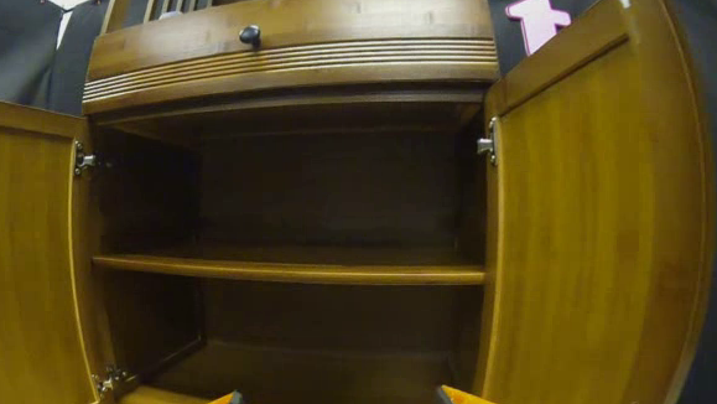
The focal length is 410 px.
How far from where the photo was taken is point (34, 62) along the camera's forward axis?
3.237ft

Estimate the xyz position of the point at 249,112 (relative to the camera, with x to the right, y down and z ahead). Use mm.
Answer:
(-141, -135, 494)

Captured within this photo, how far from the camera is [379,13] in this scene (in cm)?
44.0

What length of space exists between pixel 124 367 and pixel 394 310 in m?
0.559

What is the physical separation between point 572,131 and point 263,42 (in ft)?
1.259

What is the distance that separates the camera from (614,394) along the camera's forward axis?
0.163 meters

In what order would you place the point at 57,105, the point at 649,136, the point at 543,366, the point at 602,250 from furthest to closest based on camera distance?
the point at 57,105 > the point at 543,366 > the point at 602,250 > the point at 649,136

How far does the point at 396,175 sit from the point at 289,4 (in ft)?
1.548

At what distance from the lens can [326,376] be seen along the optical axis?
27.97 inches

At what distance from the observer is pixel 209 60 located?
1.516 ft

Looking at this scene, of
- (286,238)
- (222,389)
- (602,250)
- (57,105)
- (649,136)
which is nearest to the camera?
(649,136)

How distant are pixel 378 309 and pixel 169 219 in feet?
1.604

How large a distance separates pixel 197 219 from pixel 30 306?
0.495 metres

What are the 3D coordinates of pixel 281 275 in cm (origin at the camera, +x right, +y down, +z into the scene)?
(-9.1, 10.0, 46.1)

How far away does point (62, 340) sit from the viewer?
16.20 inches

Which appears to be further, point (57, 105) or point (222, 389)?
point (57, 105)

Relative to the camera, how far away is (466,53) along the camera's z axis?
0.419 m

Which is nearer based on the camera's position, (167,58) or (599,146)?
(599,146)

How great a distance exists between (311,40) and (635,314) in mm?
454

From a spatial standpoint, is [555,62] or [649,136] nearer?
[649,136]

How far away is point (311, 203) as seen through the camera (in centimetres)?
85.1

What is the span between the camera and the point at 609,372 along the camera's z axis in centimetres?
17.5

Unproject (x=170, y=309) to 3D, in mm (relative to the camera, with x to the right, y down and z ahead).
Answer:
(-376, 245, 707)
